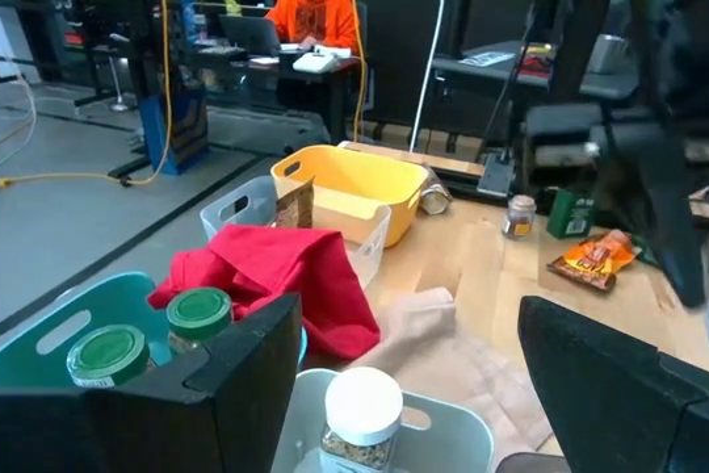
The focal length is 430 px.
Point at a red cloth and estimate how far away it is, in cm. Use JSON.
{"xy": [260, 262], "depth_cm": 41.2}
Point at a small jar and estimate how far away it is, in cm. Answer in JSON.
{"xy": [363, 401], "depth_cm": 24.8}
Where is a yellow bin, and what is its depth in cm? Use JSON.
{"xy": [377, 178], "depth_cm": 68.7}
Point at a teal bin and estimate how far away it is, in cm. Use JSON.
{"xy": [26, 365], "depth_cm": 32.9}
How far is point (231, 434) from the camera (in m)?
0.066
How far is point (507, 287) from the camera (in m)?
0.552
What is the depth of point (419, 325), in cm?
43.3
